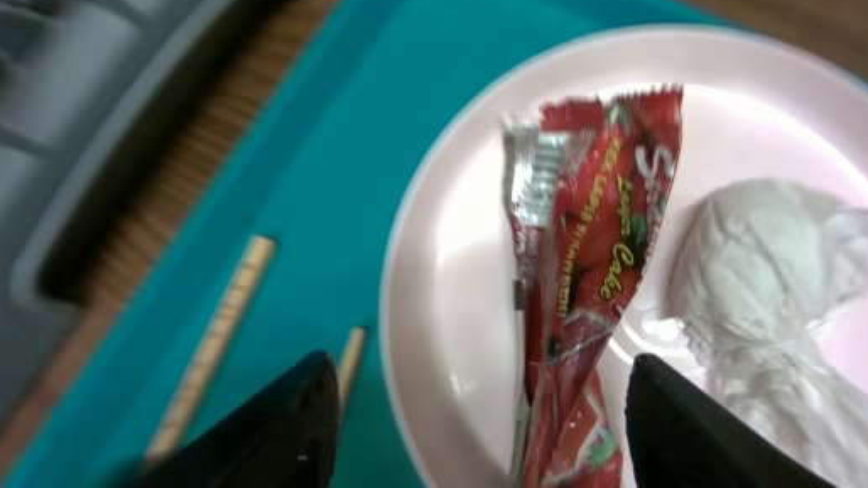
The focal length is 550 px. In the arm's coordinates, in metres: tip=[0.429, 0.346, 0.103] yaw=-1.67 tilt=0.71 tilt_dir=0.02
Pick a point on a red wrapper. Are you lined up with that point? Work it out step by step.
Red wrapper: at (591, 157)
Where the gripper would land if lowered straight down: (508, 360)
Offset right in the picture ≈ 0.028 m
Offset up in the picture ≈ 0.062 m
Picture right, in the arm's axes = (cos(yaw), sin(yaw)) = (cos(-1.67), sin(-1.67)) = (-0.099, -0.995)
Picture up, in the arm's axes = (-sin(yaw), cos(yaw)) = (0.995, -0.099)
Move = offset right × picture right + offset up × picture up = 0.028 × (-0.099, -0.995) + 0.062 × (0.995, -0.099) = (0.059, -0.034) m
Goal = tip + move = (0.429, 0.346) + (0.059, -0.034) = (0.488, 0.312) m
Distance to move = √(0.059² + (-0.034)²) = 0.068 m
Lined up (within 0.02 m)? 0.068 ≥ 0.02, so no
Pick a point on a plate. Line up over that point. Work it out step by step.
Plate: at (786, 119)
Where the gripper would land if lowered straight down: (508, 360)
Offset right in the picture ≈ 0.099 m
Offset up in the picture ≈ 0.082 m
Picture right, in the arm's axes = (cos(yaw), sin(yaw)) = (cos(-1.67), sin(-1.67)) = (-0.099, -0.995)
Picture up, in the arm's axes = (-sin(yaw), cos(yaw)) = (0.995, -0.099)
Move = offset right × picture right + offset up × picture up = 0.099 × (-0.099, -0.995) + 0.082 × (0.995, -0.099) = (0.072, -0.107) m
Goal = tip + move = (0.429, 0.346) + (0.072, -0.107) = (0.501, 0.239) m
Distance to move = √(0.072² + (-0.107)²) = 0.129 m
Already lined up (within 0.02 m)? 0.129 ≥ 0.02, so no
